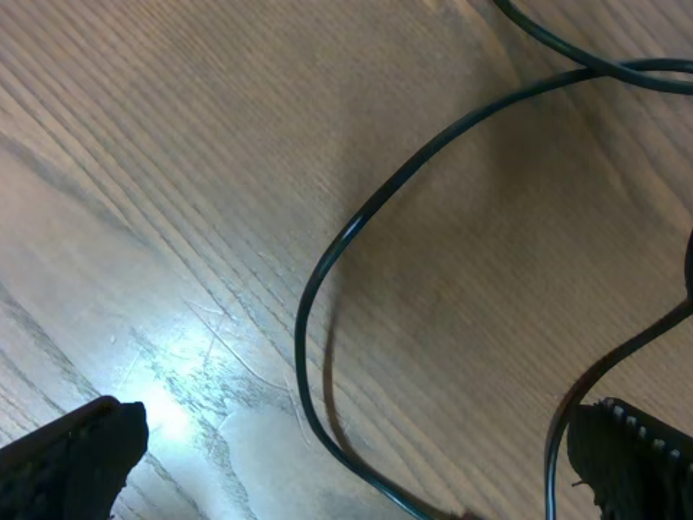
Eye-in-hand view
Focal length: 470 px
Prompt: Compute the depth of the spot at pixel (622, 321) in camera coordinates.
Response: 23.4 cm

Prompt: Estimate the real-world distance between the spot at pixel (292, 399) and the spot at pixel (443, 425).
Response: 7.6 cm

Prompt: Judging from the image, how far is the spot at pixel (303, 423) from the spot at pixel (622, 321)?
Response: 16.9 cm

Prompt: Estimate, in the real 3D scene, the distance from the spot at pixel (116, 392) to the spot at pixel (363, 319).
Response: 12.3 cm

Prompt: What distance is the spot at pixel (363, 319) from the camera at?
Response: 23.1 cm

Prompt: What's the camera depth reading for the spot at pixel (443, 425)?
Response: 23.1 cm

Prompt: Tell me how far into the scene the spot at pixel (579, 481) sits, measured from the camera.
Response: 23.1 cm

